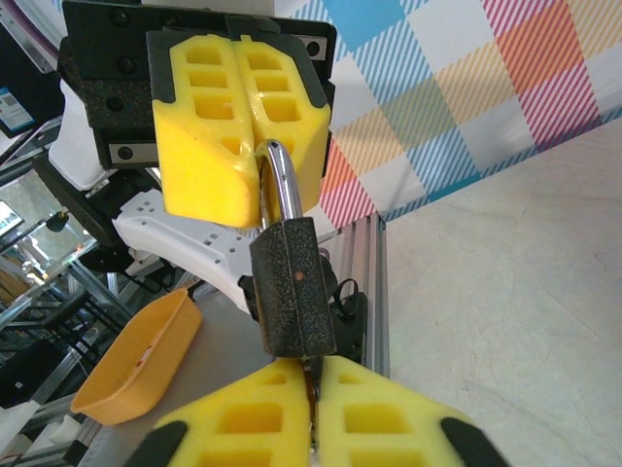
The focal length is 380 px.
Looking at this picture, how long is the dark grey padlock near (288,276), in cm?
5.0 cm.

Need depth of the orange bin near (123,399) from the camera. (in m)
0.551 m.

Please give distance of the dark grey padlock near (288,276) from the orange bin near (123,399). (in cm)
58.9 cm.

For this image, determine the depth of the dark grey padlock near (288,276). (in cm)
7.8 cm.

